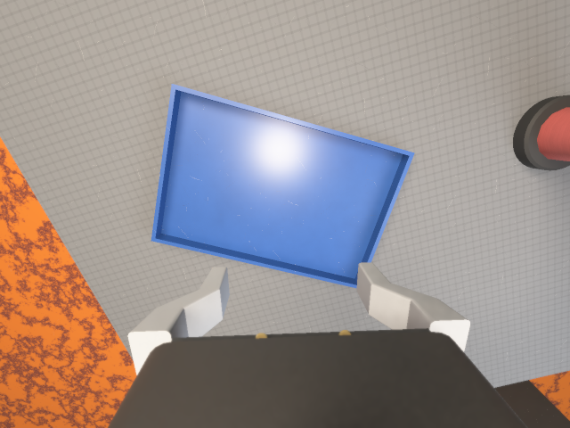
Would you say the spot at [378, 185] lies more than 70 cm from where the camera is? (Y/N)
N
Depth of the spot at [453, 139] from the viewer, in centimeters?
35.1
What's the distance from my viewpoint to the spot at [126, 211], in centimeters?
37.3
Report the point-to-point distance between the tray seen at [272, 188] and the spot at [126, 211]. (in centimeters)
20.5
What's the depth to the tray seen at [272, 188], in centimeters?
36.4
